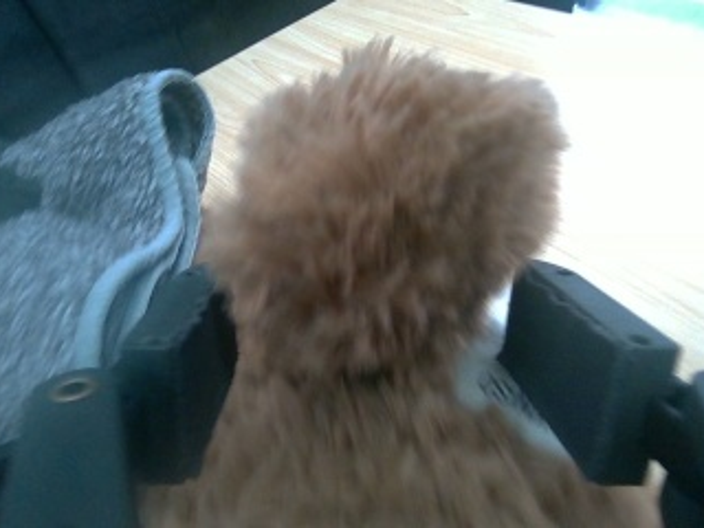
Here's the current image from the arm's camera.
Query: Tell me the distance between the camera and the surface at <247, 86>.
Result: Roughly 16.8 inches from the viewpoint.
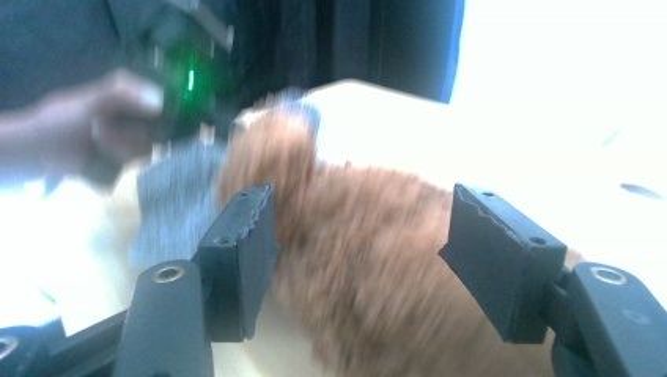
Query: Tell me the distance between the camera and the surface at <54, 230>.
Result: Roughly 14.8 inches from the viewpoint.
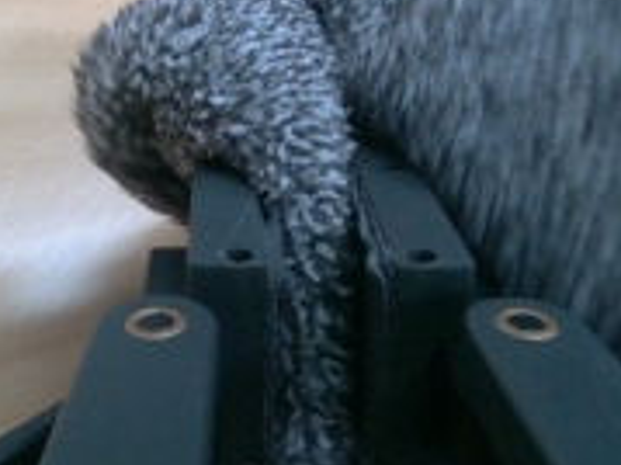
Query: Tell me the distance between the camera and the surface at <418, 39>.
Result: Roughly 4.3 inches from the viewpoint.
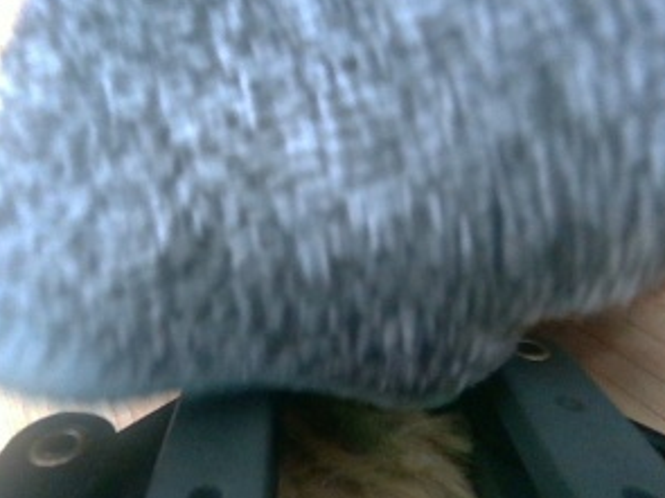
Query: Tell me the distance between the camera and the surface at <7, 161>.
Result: Roughly 2.2 inches from the viewpoint.
